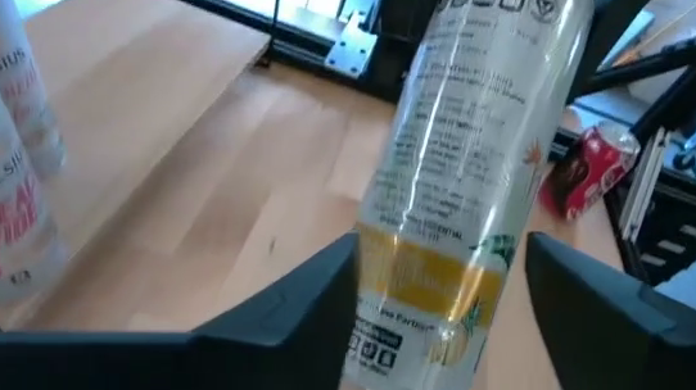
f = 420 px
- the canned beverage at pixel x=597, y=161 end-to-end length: 0.129 meters
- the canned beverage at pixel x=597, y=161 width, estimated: 0.062 meters
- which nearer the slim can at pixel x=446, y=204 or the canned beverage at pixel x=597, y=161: the slim can
